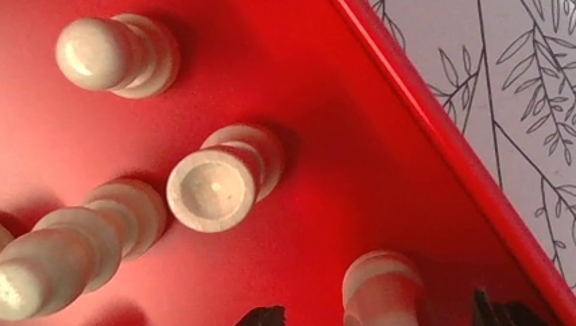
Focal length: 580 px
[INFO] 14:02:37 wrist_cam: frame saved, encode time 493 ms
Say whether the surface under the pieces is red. Yes, it's red.
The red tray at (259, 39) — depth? 4.6 in
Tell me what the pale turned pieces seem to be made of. They seem to be made of light, unpainted wood.
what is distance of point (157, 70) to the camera 4.4 in
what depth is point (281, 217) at 4.9 in
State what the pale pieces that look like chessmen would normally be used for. Pieces like these are normally used for playing chess.
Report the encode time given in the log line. The encode time was 493 ms.
